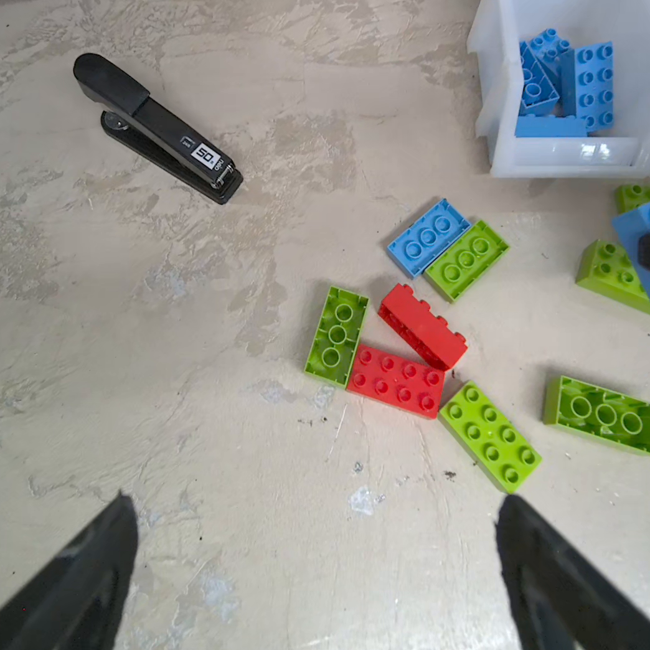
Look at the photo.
[request] If a banner gradually covered the image from the top down, which of the blue lego near <586, 65> or the lime green brick near <470, 415> would be hidden first?
[reply] The blue lego
[request] From the camera's view, to catch the blue lego near <586, 65> before it topples sideways into the lime green brick near <470, 415>, put the support on its left or right side?
[reply] Left
[request] Would shifting the gripper to the left, as the camera sees it, shrink its sideways misalignment with the lime green brick near <470, 415>?
[reply] No
[request] Would the blue lego near <586, 65> be right of centre in a horizontally flipped copy of this image?
[reply] No
[request] After spinning the image half a turn, is the blue studded plastic brick near <441, 226> on the left-hand side?
[reply] Yes
